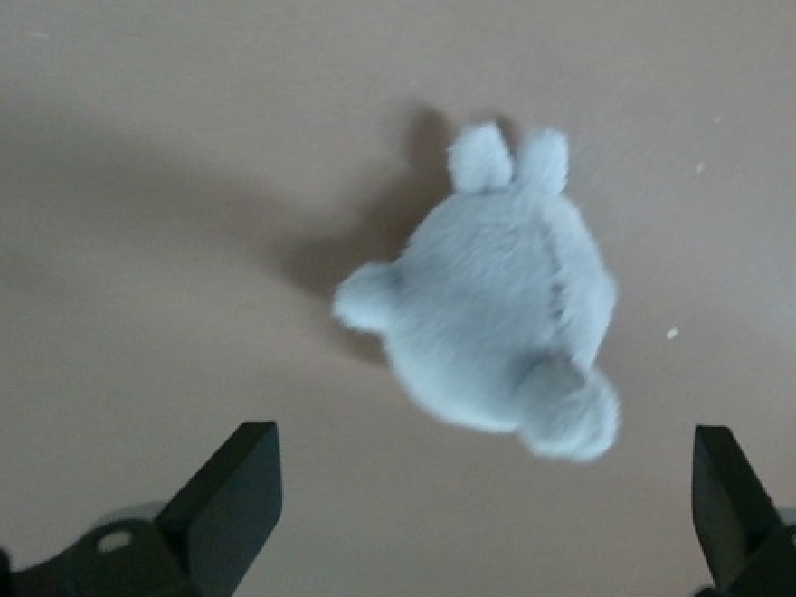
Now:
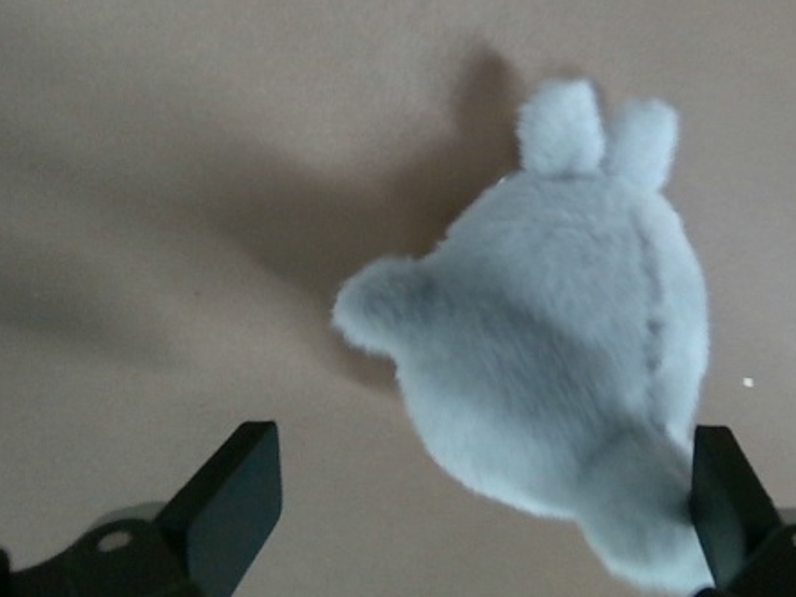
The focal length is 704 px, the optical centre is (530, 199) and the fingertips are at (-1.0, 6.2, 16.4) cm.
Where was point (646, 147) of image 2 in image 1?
[545, 164]
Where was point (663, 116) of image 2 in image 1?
[556, 140]
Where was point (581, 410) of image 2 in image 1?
[507, 349]
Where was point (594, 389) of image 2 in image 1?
[514, 335]
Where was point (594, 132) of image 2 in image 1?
[502, 159]
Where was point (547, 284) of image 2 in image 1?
[476, 269]
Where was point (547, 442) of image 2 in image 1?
[487, 374]
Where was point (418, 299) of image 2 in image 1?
[391, 289]
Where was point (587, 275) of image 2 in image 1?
[504, 259]
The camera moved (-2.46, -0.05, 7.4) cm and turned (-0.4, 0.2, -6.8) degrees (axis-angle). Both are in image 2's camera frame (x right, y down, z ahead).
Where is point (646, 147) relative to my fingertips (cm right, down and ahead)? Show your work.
Match in image 1: (545, 164)
Lens distortion: small
Without the rotation = (545, 164) rotated by (0.4, -0.2, 6.8) degrees = (547, 161)
Shift in x = 547 − 646 = -99 px
Pixels from centre = 547 − 530 = 17 px
Depth = (focal length × move right − pixels from centre × move ahead) / shift = (704 × (-2.46) − 17 × 7.4) / (-99) = (-1731.84 − 125.8) / (-99) = -1857.64 / (-99) = 18.8 cm
Right of the camera = (x − centre x) × depth / focal length = (646 − 530) × 18.8 / 704 = 3.1 cm
Down from the camera = (y − centre y) × depth / focal length = (147 − 199) × 18.8 / 704 = -1.4 cm
From the fingertips = (right, down, depth) − fingertips = (3.1, -1.4, 18.8) − (-1.0, 6.2, 16.4) = (4.1, -7.6, 2.4) cm
If I closed now, would that point be between the fingertips? no
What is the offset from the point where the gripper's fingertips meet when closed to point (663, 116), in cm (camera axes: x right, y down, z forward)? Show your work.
Match in image 1: (556, 140)
Lens distortion: small
Without the rotation = (556, 140) rotated by (0.4, -0.2, 6.8) degrees = (561, 138)
Shift in x = 561 − 663 = -102 px
Pixels from centre = 561 − 530 = 31 px
Depth = (focal length × move right − pixels from centre × move ahead) / shift = (704 × (-2.46) − 31 × 7.4) / (-102) = (-1731.84 − 229.4) / (-102) = -1961.24 / (-102) = 19.2 cm
Right of the camera = (x − centre x) × depth / focal length = (663 − 530) × 19.2 / 704 = 3.6 cm
Down from the camera = (y − centre y) × depth / focal length = (116 − 199) × 19.2 / 704 = -2.3 cm
From the fingertips = (right, down, depth) − fingertips = (3.6, -2.3, 19.2) − (-1.0, 6.2, 16.4) = (4.6, -8.5, 2.8) cm
If I closed now, would that point be between the fingertips? no
